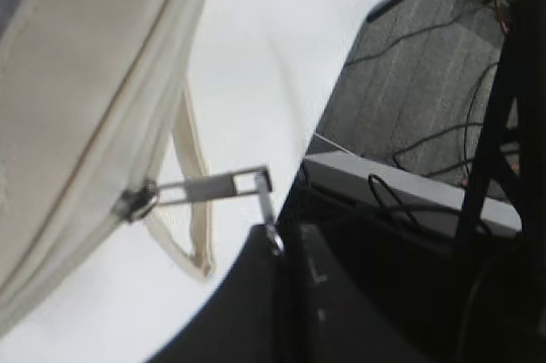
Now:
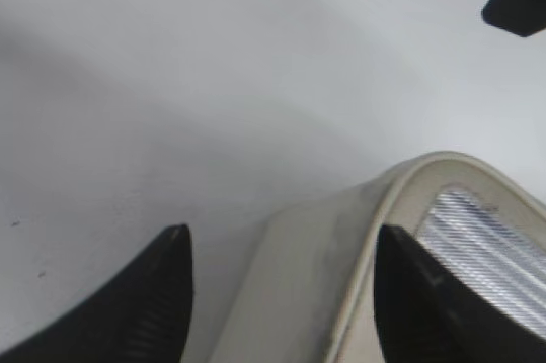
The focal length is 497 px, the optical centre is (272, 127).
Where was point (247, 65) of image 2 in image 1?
out of view
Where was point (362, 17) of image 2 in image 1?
out of view
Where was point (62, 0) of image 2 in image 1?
out of view
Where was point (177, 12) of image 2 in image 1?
out of view
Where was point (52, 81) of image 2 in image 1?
out of view
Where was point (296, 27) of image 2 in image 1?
out of view
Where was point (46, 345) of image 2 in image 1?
on the gripper
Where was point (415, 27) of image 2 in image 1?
out of view
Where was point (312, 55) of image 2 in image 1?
out of view
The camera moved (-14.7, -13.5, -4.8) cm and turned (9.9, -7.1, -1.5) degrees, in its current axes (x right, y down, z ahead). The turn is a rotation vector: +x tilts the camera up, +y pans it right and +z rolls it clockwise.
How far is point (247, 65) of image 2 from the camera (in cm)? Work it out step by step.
In image 1: out of view, so can't triangulate
Depth ≈ 33.5 cm
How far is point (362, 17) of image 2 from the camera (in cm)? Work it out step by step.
In image 1: out of view, so can't triangulate
Depth ≈ 36.7 cm
